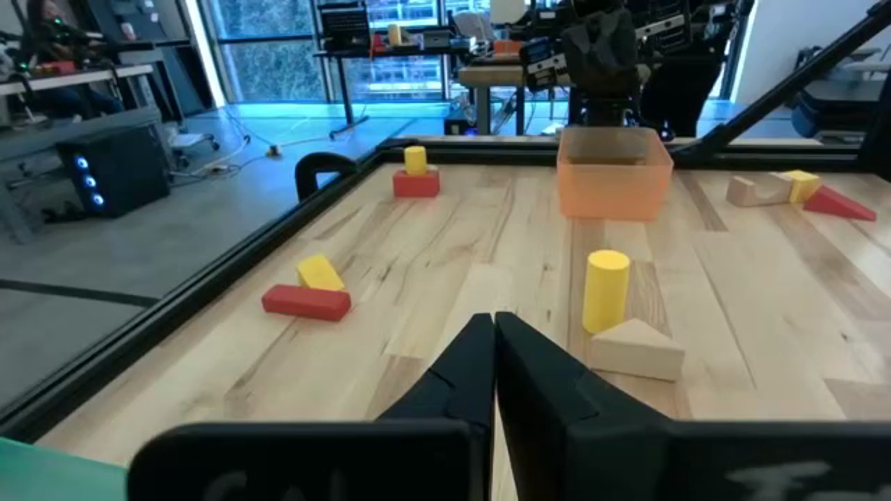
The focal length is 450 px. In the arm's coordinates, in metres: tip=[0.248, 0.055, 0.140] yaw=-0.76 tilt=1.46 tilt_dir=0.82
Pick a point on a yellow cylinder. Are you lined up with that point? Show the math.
Yellow cylinder: pixel (607, 262)
Going straight down, the gripper lands: below the image
Gap right in the image ≈ 0.100 m
Gap up in the image ≈ 0.204 m
Image right, in the arm's axes = (cos(yaw), sin(yaw)) = (cos(-0.76), sin(-0.76)) = (0.725, -0.689)
Image up, in the arm's axes = (-sin(yaw), cos(yaw)) = (0.689, 0.725)
Move = gap right × image right + gap up × image up = 0.100 × (0.725, -0.689) + 0.204 × (0.689, 0.725) = (0.213, 0.079) m
Target = tip + move = (0.248, 0.055) + (0.213, 0.079) = (0.461, 0.134) m
Length of the move = √(0.213² + 0.079²) = 0.227 m
Lined up (within 0.02 m)? 0.227 ≥ 0.02, so no
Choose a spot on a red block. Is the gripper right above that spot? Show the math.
Red block: pixel (298, 301)
Going straight down, the gripper lands: below the image
Gap right in the image ≈ -0.149 m
Gap up in the image ≈ 0.243 m
Image right, in the arm's axes = (cos(yaw), sin(yaw)) = (cos(-0.76), sin(-0.76)) = (0.725, -0.689)
Image up, in the arm's axes = (-sin(yaw), cos(yaw)) = (0.689, 0.725)
Move = gap right × image right + gap up × image up = -0.149 × (0.725, -0.689) + 0.243 × (0.689, 0.725) = (0.059, 0.279) m
Target = tip + move = (0.248, 0.055) + (0.059, 0.279) = (0.307, 0.334) m
Length of the move = √(0.059² + 0.279²) = 0.285 m
Lined up (within 0.02 m)? 0.285 ≥ 0.02, so no
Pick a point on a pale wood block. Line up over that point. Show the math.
Pale wood block: pixel (632, 350)
Going straight down, the gripper lands: below the image
Gap right in the image ≈ 0.105 m
Gap up in the image ≈ 0.152 m
Image right, in the arm's axes = (cos(yaw), sin(yaw)) = (cos(-0.76), sin(-0.76)) = (0.725, -0.689)
Image up, in the arm's axes = (-sin(yaw), cos(yaw)) = (0.689, 0.725)
Move = gap right × image right + gap up × image up = 0.105 × (0.725, -0.689) + 0.152 × (0.689, 0.725) = (0.181, 0.038) m
Target = tip + move = (0.248, 0.055) + (0.181, 0.038) = (0.429, 0.093) m
Length of the move = √(0.181² + 0.038²) = 0.185 m
Lined up before moving (within 0.02 m)? 0.185 ≥ 0.02, so no
